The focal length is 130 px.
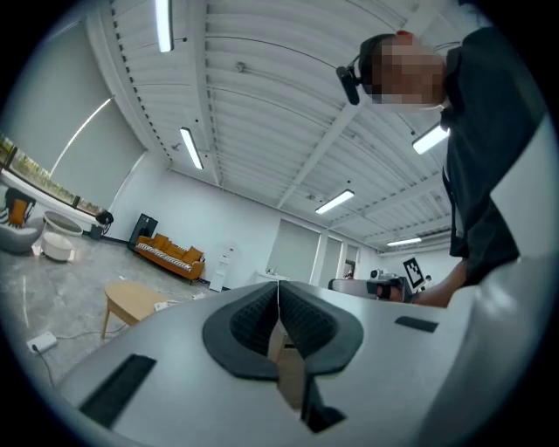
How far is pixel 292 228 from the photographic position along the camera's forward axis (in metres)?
4.23

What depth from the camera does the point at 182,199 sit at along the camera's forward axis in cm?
342.9

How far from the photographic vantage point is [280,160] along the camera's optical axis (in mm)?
2406

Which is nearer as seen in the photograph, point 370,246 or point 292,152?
point 292,152

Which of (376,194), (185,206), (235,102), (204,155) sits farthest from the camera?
(185,206)

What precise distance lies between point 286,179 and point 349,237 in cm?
333.1

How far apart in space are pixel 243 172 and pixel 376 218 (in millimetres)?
3824

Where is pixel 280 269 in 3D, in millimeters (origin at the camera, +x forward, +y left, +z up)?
(3762, -94, -1512)

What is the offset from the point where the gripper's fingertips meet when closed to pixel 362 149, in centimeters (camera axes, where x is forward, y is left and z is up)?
(153.0, -127.9, 110.1)

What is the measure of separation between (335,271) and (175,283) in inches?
188.07

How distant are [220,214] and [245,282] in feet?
6.80

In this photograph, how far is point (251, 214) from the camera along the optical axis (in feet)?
12.92

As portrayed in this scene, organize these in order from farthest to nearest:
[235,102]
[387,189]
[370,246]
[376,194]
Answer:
[370,246]
[376,194]
[387,189]
[235,102]

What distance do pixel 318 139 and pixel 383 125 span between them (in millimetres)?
930

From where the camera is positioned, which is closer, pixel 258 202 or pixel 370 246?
pixel 258 202

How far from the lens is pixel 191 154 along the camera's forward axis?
224.9 centimetres

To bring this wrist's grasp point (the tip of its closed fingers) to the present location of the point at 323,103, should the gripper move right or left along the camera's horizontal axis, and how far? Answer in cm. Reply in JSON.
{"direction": "right", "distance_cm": 55.4}

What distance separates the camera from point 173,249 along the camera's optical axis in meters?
2.85

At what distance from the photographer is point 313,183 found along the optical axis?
278.8cm

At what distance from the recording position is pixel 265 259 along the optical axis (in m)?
3.68

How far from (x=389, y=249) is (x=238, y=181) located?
6.24 metres

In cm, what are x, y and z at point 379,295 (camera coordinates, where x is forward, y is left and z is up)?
(15.2, -15.4, -11.7)

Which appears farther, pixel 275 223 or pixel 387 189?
pixel 275 223

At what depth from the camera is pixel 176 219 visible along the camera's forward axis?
10.613 feet

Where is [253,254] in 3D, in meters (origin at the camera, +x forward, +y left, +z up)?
(3.624, 0.682, -1.017)

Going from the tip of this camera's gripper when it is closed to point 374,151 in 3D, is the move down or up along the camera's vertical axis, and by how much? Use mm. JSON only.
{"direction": "up", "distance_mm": 1072}

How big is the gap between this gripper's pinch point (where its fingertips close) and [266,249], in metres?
3.78
